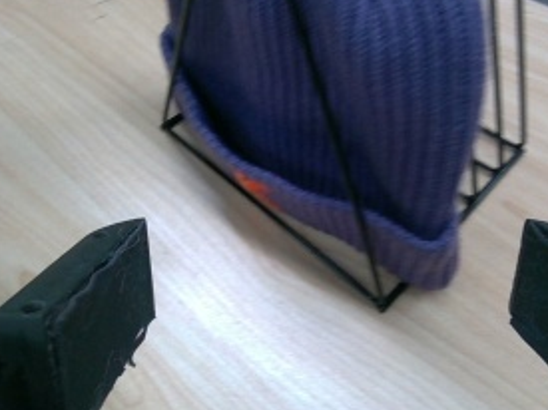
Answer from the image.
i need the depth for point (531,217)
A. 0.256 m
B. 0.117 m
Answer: A. 0.256 m
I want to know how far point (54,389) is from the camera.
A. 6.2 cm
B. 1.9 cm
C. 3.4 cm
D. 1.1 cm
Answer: A. 6.2 cm
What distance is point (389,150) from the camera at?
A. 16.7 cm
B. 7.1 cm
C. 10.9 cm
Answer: A. 16.7 cm
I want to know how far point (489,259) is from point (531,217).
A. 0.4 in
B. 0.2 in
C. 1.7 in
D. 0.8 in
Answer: C. 1.7 in
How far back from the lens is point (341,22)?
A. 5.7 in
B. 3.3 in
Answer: A. 5.7 in
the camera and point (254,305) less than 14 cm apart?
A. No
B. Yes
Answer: A. No
